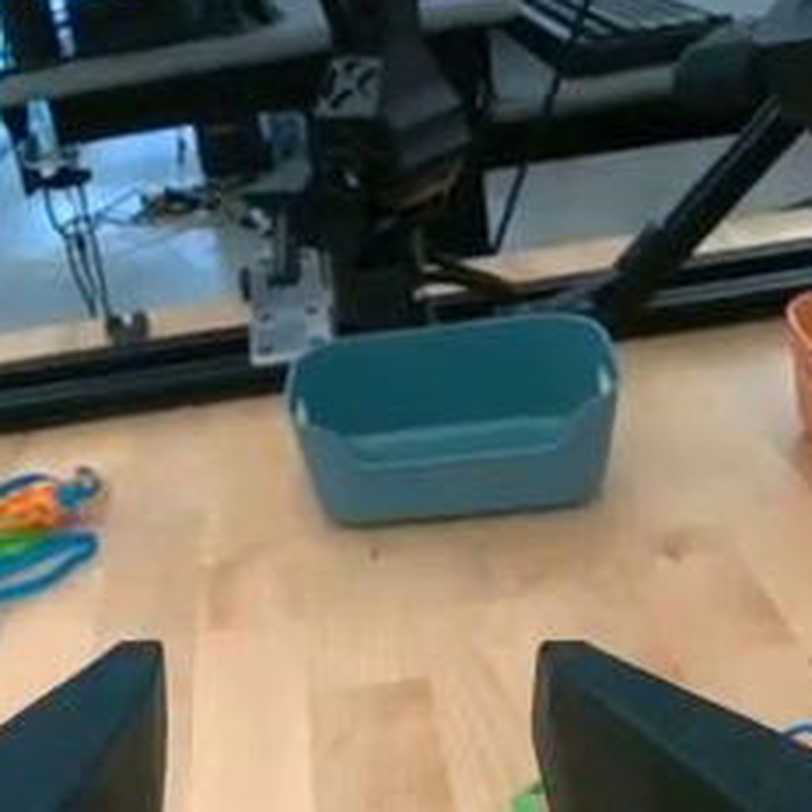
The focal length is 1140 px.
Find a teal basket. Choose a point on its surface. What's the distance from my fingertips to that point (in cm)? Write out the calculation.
Where the fingertips would meet: at (363, 710), depth: about 11.0 cm
Teal basket: at (453, 414), depth: about 59.7 cm
Ahead = object depth - fingertip depth = 59.7 - 11.0 = 48.7 cm
Right of the fingertips: about 9.2 cm
Down from the fingertips: about -7.0 cm
Total distance = sqrt(ahead^2 + right^2 + down^2) = sqrt(48.7^2 + 9.2^2 + (-7.0)^2) = 50.1 cm
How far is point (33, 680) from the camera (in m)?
0.485
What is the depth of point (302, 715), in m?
0.437
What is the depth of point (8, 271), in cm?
378.5
